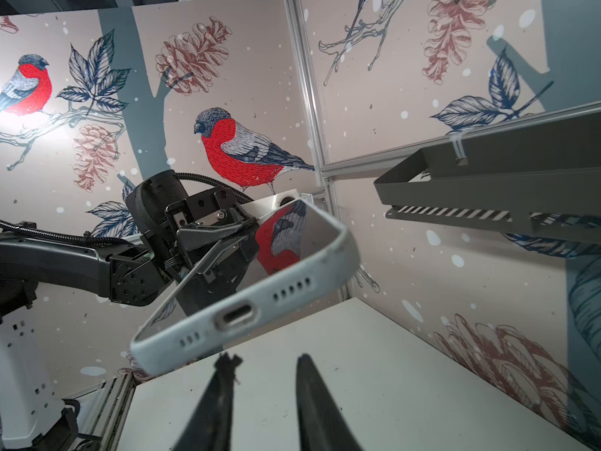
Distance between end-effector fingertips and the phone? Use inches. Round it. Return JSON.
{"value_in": 2}
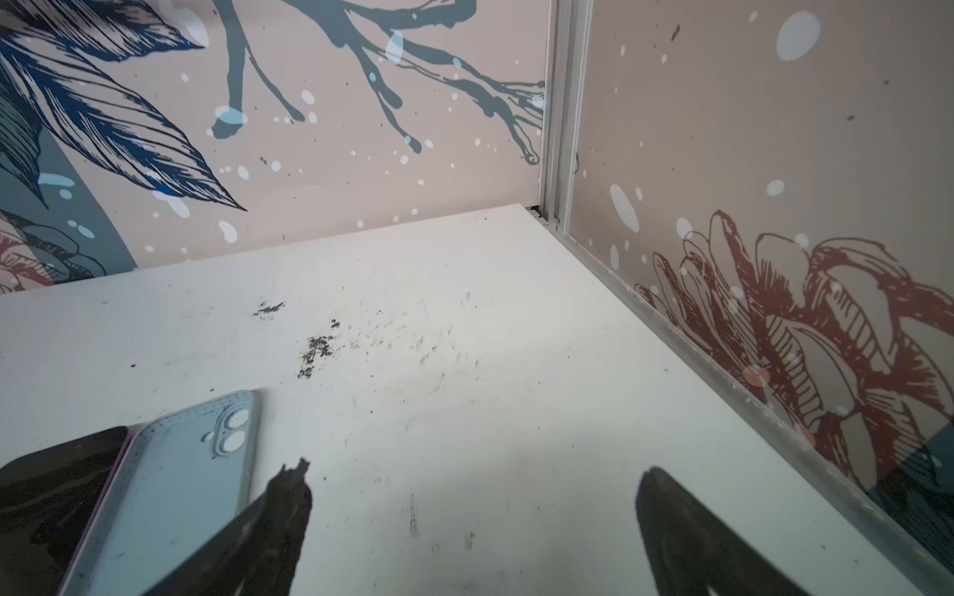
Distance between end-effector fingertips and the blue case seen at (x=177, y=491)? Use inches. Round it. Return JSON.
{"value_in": 9}
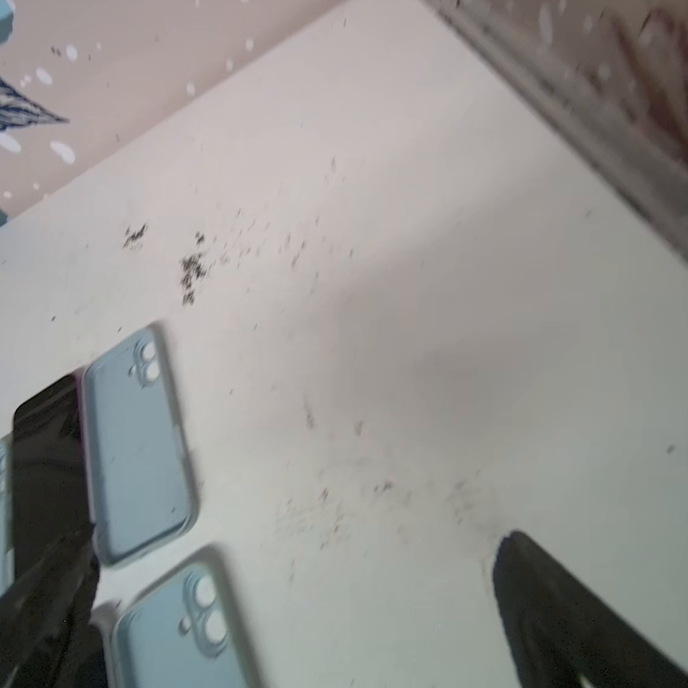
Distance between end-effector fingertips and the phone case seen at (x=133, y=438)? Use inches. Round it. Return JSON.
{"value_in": 9}
